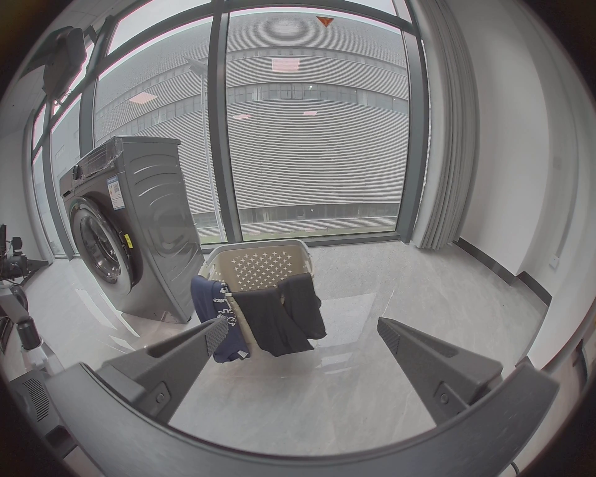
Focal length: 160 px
- Distance of point [285, 195] from the lens (cm)? Leave out the unit.
= 120.2
- is point [281, 225] behind point [234, 268] depth-wise
Yes or no?
= yes
- Who's farther from the camera here, point [343, 269] or point [387, 311]?
= point [343, 269]
- Measure point [439, 236] to point [285, 195], straight line. I need it in cm. Leave out the unit.
= 132.3
